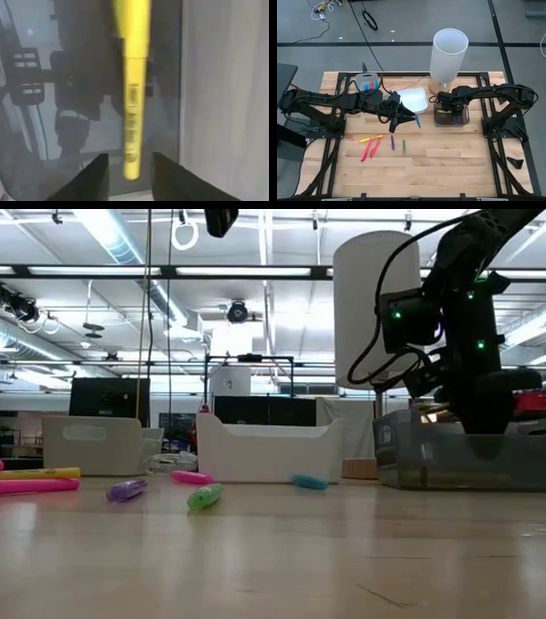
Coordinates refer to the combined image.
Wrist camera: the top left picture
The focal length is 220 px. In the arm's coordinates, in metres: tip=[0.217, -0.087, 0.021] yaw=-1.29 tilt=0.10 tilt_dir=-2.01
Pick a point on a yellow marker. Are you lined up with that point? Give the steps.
Yellow marker: pixel (131, 102)
Where the gripper would land: (121, 130)
Error right in the image: about 0.001 m
Error up in the image: about 0.027 m
Image right, in the arm's axes = (cos(yaw), sin(yaw)) = (cos(-1.29), sin(-1.29)) = (0.277, -0.961)
Image up, in the arm's axes = (-sin(yaw), cos(yaw)) = (0.961, 0.277)
Move = error right * image right + error up * image up = 0.001 * (0.277, -0.961) + 0.027 * (0.961, 0.277) = (0.026, 0.007) m
Target = tip + move = (0.217, -0.087) + (0.026, 0.007) = (0.243, -0.080) m
Length of the move = sqrt(0.026^2 + 0.007^2) = 0.027 m
Lined up (within 0.02 m)? 0.027 >= 0.02, so no
